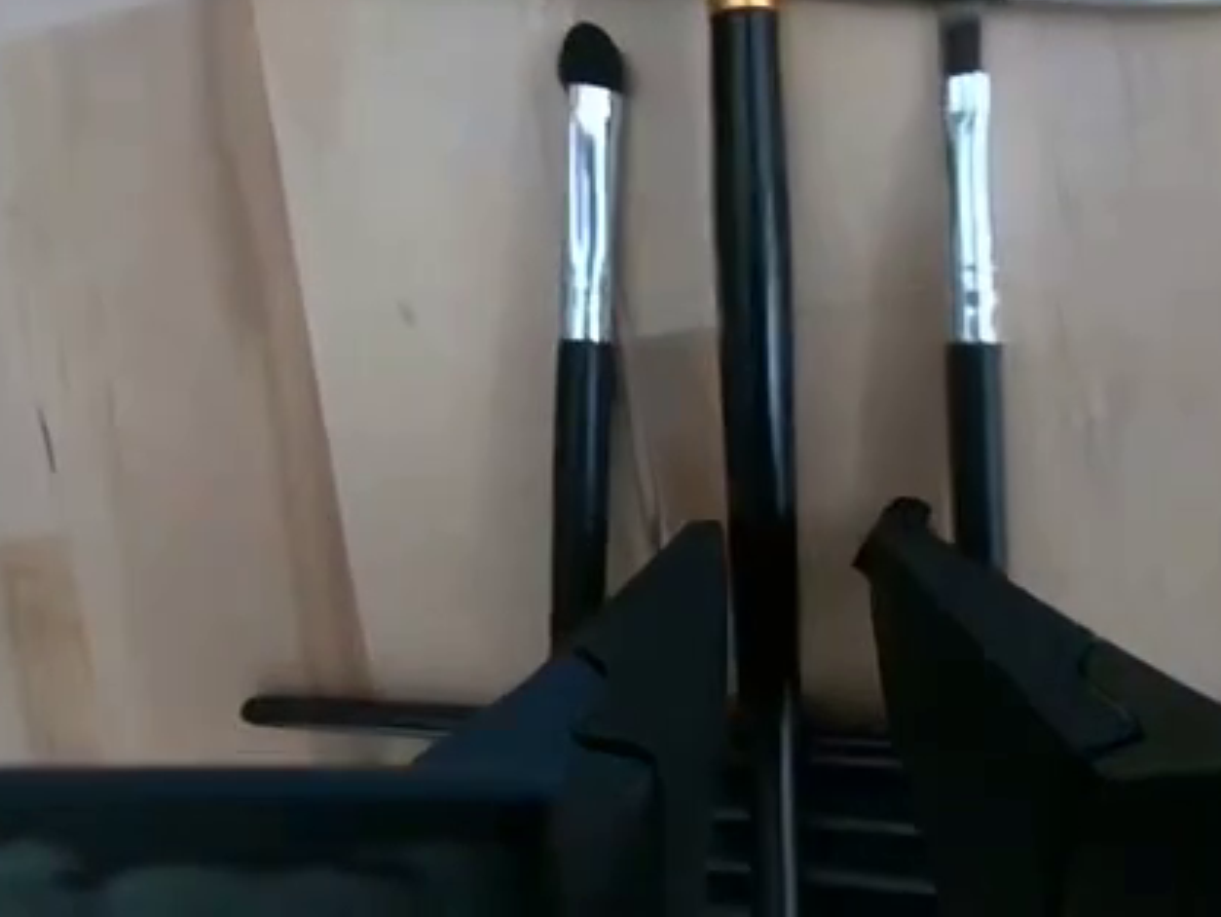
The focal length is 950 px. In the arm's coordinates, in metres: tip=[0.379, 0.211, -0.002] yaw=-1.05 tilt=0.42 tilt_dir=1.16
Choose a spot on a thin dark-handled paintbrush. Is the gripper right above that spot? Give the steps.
Thin dark-handled paintbrush: at (974, 360)
Where the gripper would land: (814, 550)
Error right in the image: about 0.017 m
Error up in the image: about 0.022 m
Image right, in the arm's axes = (cos(yaw), sin(yaw)) = (cos(-1.05), sin(-1.05)) = (0.498, -0.867)
Image up, in the arm's axes = (-sin(yaw), cos(yaw)) = (0.867, 0.498)
Move = error right * image right + error up * image up = 0.017 * (0.498, -0.867) + 0.022 * (0.867, 0.498) = (0.028, -0.004) m
New position = tip + move = (0.379, 0.211) + (0.028, -0.004) = (0.407, 0.207) m
Length of the move = sqrt(0.028^2 + (-0.004)^2) = 0.028 m
Lined up (within 0.02 m)? 0.028 >= 0.02, so no
